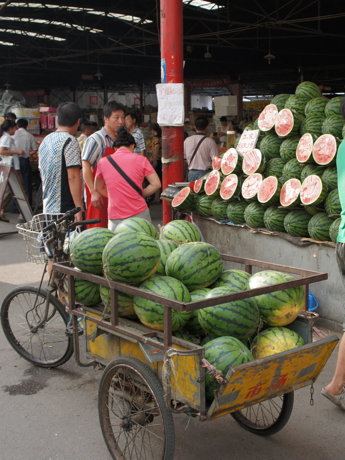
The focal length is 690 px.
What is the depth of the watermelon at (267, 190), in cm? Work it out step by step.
Edge pixels: (269, 176), (269, 204)
Real size ≈ 24.8 cm
Apparent size = 204 − 176 = 28 px
Distance from the camera = focal length × real size / apparent size = 690 × 24.8 / 28 = 611.1 cm
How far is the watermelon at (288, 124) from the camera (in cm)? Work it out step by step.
Edge pixels: (287, 108), (287, 136)
Real size ≈ 25.5 cm
Apparent size = 136 − 108 = 28 px
Distance from the camera = focal length × real size / apparent size = 690 × 25.5 / 28 = 628.4 cm
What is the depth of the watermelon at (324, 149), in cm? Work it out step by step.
Edge pixels: (326, 134), (326, 165)
Real size ≈ 26.0 cm
Apparent size = 165 − 134 = 31 px
Distance from the camera = focal length × real size / apparent size = 690 × 26.0 / 31 = 578.7 cm
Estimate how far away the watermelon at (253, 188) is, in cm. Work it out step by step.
Edge pixels: (255, 173), (246, 199)
Real size ≈ 25.0 cm
Apparent size = √((255 − 246)² + (199 − 173)²) = 28 px
Distance from the camera = focal length × real size / apparent size = 690 × 25.0 / 28 = 616.1 cm
